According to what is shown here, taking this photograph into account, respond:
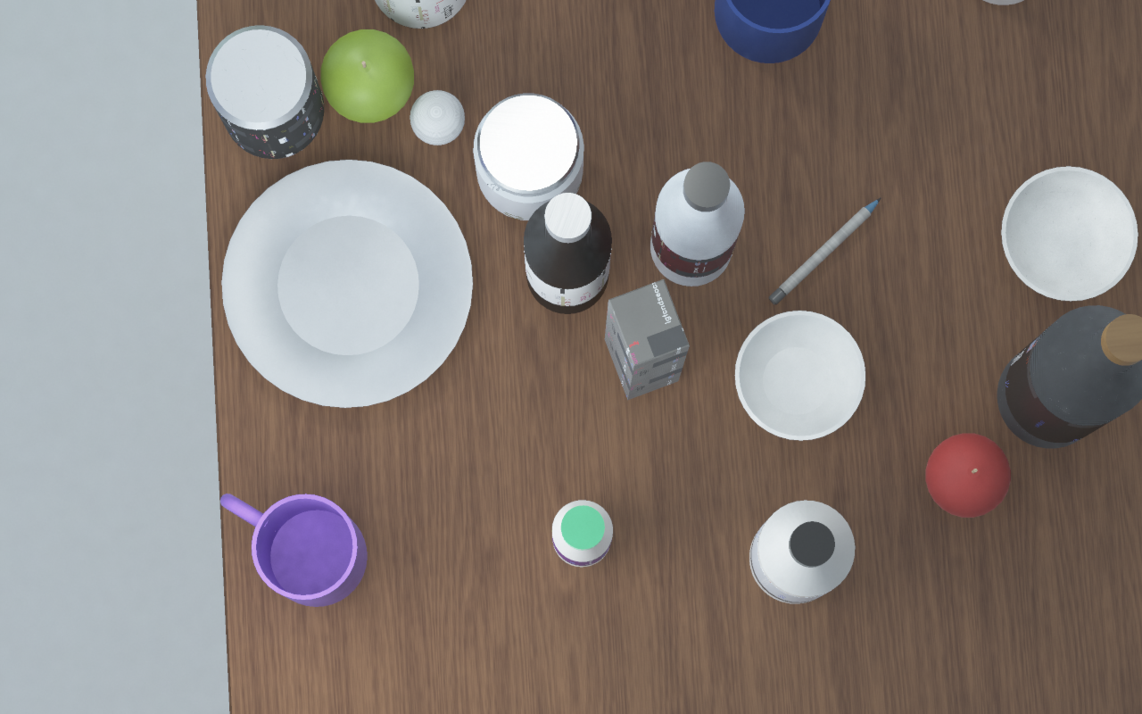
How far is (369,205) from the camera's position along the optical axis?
6.914ft

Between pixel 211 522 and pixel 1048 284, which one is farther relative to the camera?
pixel 211 522

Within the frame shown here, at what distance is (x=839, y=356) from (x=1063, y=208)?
0.198 meters

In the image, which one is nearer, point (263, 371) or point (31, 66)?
point (263, 371)

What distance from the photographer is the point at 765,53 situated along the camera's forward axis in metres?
2.099

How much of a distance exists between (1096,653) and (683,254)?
41.9 cm

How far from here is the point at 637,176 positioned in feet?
6.951

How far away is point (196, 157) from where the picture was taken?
3034 mm

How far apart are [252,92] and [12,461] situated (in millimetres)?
1080

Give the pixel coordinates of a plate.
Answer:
(347,283)

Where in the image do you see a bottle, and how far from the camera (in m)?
[567, 253], 1.931 m

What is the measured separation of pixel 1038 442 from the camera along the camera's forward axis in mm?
2071

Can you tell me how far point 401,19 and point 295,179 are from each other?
0.140m

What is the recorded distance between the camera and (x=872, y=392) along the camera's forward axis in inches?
82.61

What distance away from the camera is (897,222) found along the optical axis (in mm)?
2115

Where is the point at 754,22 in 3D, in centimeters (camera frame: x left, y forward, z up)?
(-13.4, 213.0, 24.4)

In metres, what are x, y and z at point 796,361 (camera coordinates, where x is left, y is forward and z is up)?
(-0.162, 2.097, -0.004)

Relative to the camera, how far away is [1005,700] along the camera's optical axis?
2069 mm
